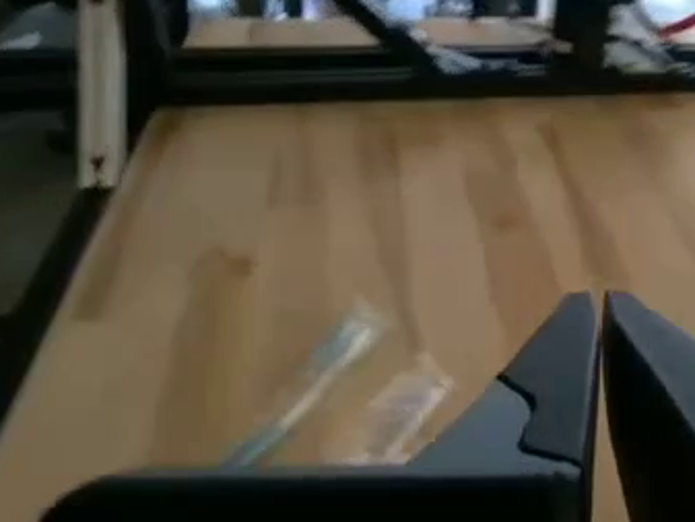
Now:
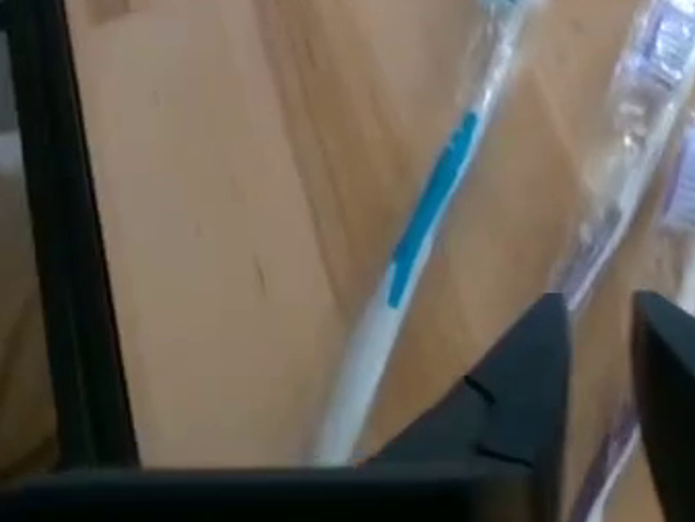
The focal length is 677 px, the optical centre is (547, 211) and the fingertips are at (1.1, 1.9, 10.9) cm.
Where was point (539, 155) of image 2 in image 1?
[305, 455]
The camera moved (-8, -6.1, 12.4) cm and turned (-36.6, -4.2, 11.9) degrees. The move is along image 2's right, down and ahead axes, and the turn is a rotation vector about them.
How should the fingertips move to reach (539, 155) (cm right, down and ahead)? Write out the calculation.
Same point in image 1: (305, 455)
Lens distortion: small
With the camera's turn undone = (305, 455) rotated by (36.6, 4.2, -11.9) degrees = (376, 47)
Shift in x = 376 - 539 = -163 px
Pixels from centre = 376 - 547 = -171 px
Depth = (focal length × move right - pixels from centre × move ahead) / shift = (677 × (-8) - (-171) × 12.4) / (-163) = (-5416 - (-2120.4)) / (-163) = -3295.6 / (-163) = 20.2 cm
Right of the camera = (x - centre x) × depth / focal length = (539 - 547) × 20.2 / 677 = -0.2 cm
Down from the camera = (y - centre y) × depth / focal length = (155 - 211) × 20.2 / 677 = -1.7 cm
From the fingertips = (right, down, depth) - fingertips = (-0.2, -1.7, 20.2) - (1.1, 1.9, 10.9) = (-1.3, -3.6, 9.3) cm
Between the fingers? no
